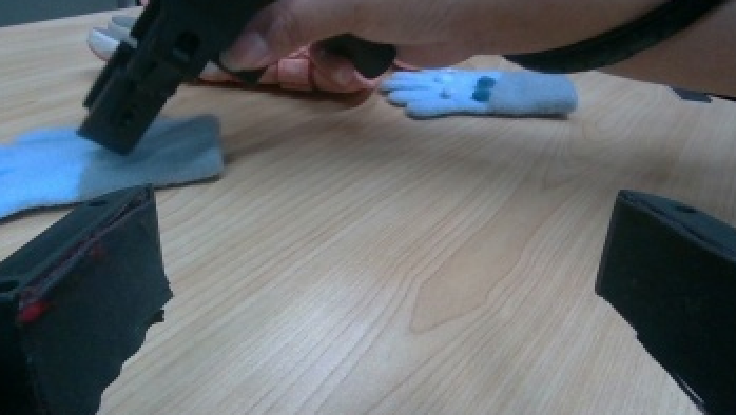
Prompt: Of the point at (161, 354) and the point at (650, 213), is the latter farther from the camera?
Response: no

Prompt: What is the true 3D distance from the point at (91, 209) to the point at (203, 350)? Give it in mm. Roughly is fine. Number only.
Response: 85

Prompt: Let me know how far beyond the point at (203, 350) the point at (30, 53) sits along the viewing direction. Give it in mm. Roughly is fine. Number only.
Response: 198

